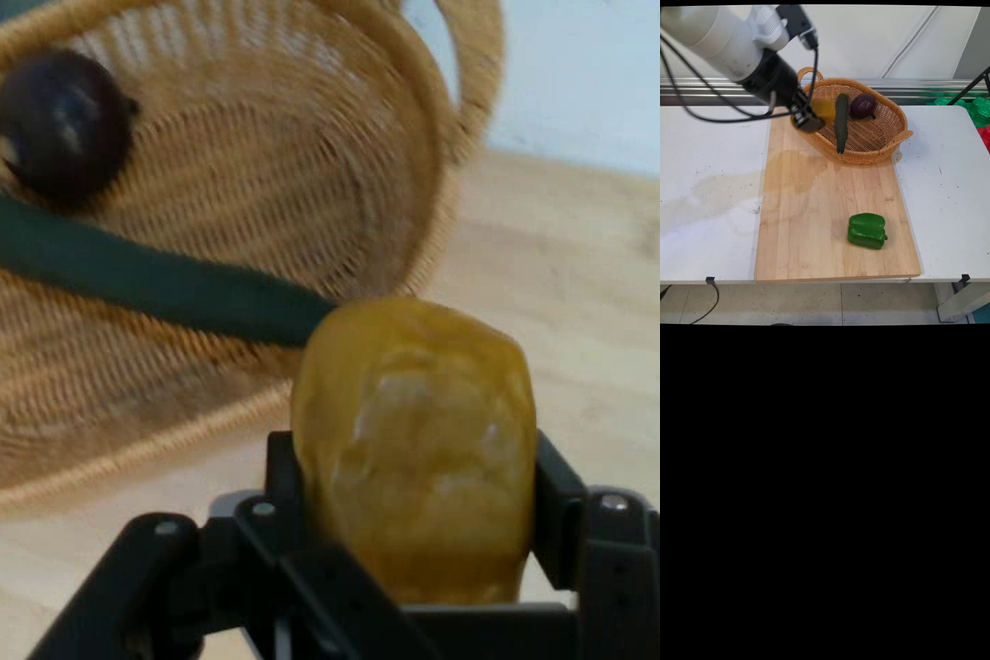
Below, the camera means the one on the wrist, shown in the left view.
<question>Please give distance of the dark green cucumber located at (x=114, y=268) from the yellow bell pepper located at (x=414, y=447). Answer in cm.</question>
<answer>Roughly 28.6 cm.</answer>
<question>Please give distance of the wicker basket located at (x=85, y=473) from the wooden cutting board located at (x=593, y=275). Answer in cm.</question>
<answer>Roughly 26.5 cm.</answer>
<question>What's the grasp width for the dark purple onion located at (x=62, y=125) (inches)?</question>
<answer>Around 3.0 in, I'd say.</answer>
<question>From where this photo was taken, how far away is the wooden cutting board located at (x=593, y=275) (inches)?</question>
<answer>Roughly 16.5 in from the viewpoint.</answer>
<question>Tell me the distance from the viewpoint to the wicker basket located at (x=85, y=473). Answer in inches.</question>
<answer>14.6 in or so.</answer>
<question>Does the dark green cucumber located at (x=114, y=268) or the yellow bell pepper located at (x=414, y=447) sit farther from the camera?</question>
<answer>I'd go with the dark green cucumber.</answer>
